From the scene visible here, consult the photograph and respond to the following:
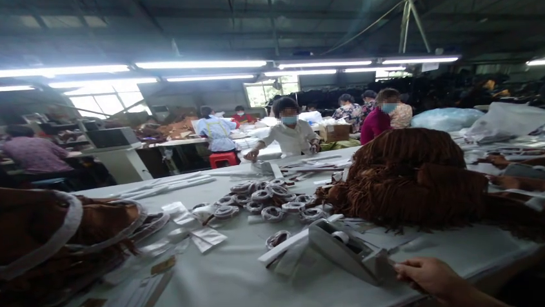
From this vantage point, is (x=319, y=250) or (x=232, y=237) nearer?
(x=319, y=250)

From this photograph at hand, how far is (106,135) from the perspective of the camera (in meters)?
2.26

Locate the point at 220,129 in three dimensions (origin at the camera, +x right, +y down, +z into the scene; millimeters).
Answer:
(-695, -419, 3035)

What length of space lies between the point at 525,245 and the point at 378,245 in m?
0.38

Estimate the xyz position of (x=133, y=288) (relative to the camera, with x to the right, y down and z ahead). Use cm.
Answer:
(-35.6, 45.6, 48.2)

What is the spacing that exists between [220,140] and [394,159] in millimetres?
2872

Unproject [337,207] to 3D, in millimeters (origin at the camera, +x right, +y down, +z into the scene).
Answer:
(248, 272, 702)

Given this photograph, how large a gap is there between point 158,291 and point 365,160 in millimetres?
803

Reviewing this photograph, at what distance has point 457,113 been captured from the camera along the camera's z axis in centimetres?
287.9

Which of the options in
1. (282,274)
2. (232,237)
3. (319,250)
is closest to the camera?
(282,274)

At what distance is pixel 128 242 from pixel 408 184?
0.89m

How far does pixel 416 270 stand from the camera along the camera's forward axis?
0.27m

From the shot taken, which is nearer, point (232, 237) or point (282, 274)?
point (282, 274)

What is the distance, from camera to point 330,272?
404mm

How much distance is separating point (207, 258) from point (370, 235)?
0.49 metres

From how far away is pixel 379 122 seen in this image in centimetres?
193.8

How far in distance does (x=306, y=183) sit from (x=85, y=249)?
0.82 m

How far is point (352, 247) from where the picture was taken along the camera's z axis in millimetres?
409

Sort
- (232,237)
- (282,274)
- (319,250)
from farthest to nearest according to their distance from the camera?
(232,237), (319,250), (282,274)

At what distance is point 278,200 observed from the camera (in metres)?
0.77

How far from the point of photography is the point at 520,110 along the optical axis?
129.3 cm

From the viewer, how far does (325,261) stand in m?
0.44
